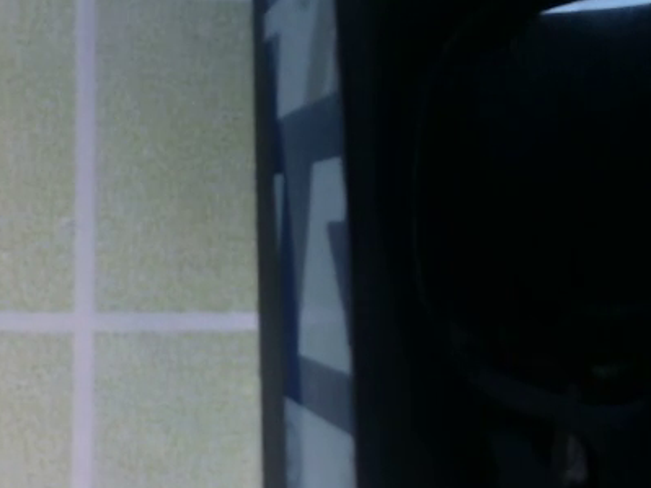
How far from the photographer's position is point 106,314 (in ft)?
0.460

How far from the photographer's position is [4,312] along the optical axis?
13.6 cm

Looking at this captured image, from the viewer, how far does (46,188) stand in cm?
13.8

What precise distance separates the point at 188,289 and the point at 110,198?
17mm

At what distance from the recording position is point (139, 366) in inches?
5.57

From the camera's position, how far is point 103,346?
14.0 centimetres

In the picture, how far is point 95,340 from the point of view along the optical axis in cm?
14.0

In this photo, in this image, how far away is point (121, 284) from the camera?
0.462ft

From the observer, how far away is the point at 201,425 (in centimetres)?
14.4

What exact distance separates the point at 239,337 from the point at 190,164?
2.7 centimetres

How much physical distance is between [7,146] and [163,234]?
25 mm

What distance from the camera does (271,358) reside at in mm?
142

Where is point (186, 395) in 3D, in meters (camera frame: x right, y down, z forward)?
(-0.021, 0.022, 0.143)

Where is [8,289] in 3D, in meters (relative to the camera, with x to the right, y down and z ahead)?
(-0.045, 0.006, 0.136)

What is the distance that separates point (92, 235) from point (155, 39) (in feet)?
0.097

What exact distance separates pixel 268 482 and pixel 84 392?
0.100 feet

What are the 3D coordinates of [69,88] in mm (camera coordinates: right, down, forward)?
(-36, -22, 139)
